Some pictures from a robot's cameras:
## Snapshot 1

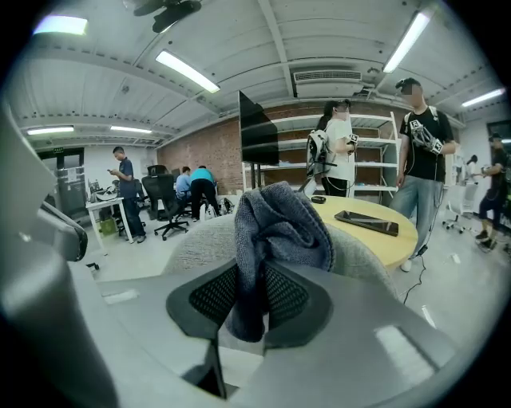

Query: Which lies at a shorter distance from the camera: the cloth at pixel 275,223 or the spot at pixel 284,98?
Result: The cloth at pixel 275,223.
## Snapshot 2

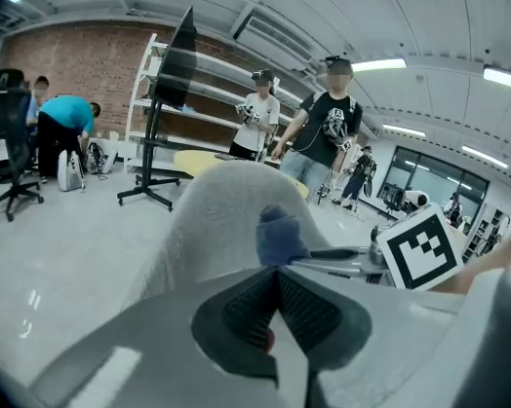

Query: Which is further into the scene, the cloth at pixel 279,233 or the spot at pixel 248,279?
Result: The cloth at pixel 279,233.
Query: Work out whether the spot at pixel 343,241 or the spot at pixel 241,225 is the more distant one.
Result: The spot at pixel 343,241.
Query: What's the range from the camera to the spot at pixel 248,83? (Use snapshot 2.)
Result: Approximately 2.03 m.
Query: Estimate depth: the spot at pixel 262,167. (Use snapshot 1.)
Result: Approximately 2.32 m.
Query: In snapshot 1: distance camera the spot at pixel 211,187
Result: Approximately 2.23 m.
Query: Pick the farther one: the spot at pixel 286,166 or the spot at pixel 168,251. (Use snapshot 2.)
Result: The spot at pixel 286,166.
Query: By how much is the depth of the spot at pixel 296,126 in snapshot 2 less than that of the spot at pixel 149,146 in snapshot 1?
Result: 2.62 m.
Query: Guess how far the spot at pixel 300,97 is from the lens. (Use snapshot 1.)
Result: Approximately 1.92 m.
